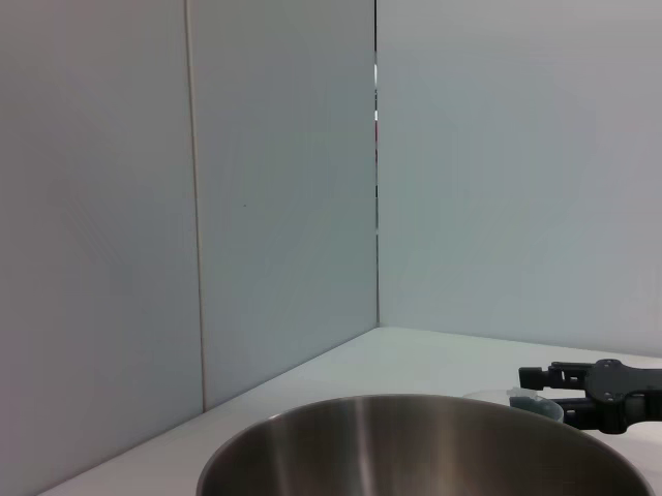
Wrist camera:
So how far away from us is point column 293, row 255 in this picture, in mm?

Roughly 768 millimeters

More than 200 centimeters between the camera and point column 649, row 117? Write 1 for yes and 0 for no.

0

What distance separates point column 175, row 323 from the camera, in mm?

Roughly 595 millimeters

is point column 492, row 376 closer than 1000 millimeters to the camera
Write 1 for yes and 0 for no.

1

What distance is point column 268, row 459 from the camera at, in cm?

Roughly 36.9 centimeters

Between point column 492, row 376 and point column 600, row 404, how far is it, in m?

Roughly 0.298 meters

